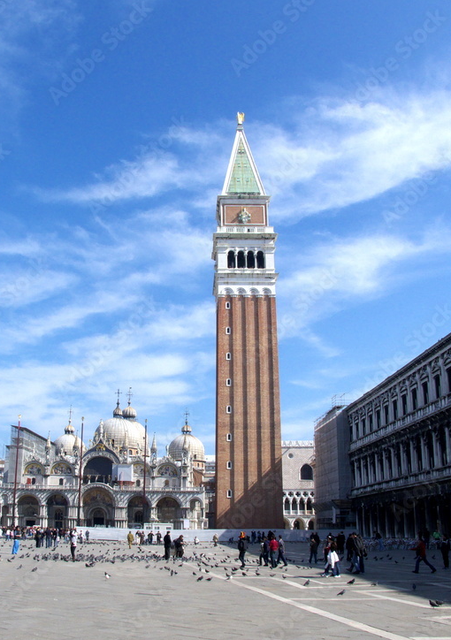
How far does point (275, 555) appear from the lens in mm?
26839

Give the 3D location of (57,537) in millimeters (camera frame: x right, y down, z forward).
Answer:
(-13197, 17017, 49533)

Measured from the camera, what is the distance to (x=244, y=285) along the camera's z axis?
66023 mm

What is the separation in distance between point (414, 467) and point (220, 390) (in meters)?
25.2

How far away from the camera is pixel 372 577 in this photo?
2043cm

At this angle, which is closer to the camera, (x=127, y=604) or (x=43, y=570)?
(x=127, y=604)

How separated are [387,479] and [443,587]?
29.3m

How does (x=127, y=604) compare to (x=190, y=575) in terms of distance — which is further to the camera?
(x=190, y=575)

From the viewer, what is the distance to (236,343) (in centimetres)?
6429

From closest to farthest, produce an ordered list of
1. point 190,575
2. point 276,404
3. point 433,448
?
point 190,575, point 433,448, point 276,404

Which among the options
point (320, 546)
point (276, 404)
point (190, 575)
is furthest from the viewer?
point (276, 404)

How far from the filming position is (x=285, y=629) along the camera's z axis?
34.3 ft

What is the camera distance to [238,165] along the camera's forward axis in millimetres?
73075

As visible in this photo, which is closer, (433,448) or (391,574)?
(391,574)

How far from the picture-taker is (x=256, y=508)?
59.2m

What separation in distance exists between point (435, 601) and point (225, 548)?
3141 centimetres

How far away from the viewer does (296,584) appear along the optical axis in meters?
18.6

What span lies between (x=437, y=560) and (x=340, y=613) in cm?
1611

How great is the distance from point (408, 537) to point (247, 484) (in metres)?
20.9

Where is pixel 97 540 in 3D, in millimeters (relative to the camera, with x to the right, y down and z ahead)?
(-11984, 20709, 59424)

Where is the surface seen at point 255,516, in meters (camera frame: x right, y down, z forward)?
(2.73, 18.13, 58.90)

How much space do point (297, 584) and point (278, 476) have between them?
42.8 meters

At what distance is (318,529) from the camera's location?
6665 cm
